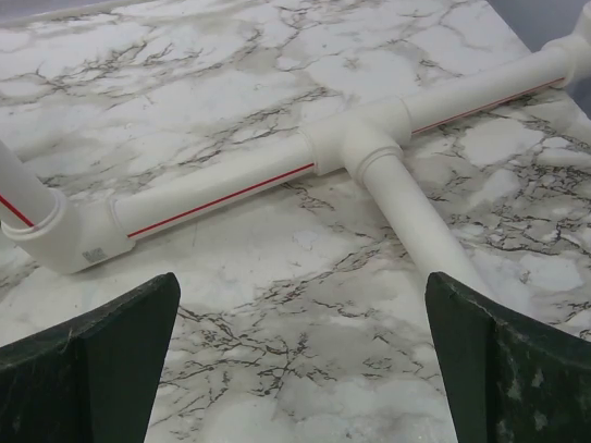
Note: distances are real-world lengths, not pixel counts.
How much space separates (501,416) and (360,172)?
181 millimetres

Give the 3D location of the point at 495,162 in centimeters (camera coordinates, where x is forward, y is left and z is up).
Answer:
(27.5, -13.2, 3.9)

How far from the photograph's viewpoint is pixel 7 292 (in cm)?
25.4

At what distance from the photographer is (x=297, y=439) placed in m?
0.194

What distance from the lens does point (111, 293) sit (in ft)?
0.808

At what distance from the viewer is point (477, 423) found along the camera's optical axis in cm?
9.9

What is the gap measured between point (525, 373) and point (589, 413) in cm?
1.8

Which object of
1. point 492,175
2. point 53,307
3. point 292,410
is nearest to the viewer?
point 292,410

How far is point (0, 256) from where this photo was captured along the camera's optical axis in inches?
10.61

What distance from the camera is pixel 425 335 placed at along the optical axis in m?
0.215

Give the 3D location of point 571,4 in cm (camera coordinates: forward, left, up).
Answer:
(33.0, -22.1, 17.4)

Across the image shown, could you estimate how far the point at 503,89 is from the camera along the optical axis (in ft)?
0.944

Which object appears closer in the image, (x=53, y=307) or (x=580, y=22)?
(x=53, y=307)

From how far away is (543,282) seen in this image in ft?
0.737

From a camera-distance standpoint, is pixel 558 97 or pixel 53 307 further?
pixel 558 97

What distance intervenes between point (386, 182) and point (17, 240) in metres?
0.194

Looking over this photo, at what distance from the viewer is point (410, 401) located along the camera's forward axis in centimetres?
19.8

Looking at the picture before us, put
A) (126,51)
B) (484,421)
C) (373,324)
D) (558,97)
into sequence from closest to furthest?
(484,421) → (373,324) → (558,97) → (126,51)

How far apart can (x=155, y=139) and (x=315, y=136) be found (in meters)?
0.128

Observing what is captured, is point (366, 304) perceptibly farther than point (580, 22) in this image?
No

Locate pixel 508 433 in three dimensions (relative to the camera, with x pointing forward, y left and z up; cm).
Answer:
(8.4, -4.4, -4.4)

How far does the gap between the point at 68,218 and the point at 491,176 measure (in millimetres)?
249

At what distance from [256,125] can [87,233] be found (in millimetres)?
140
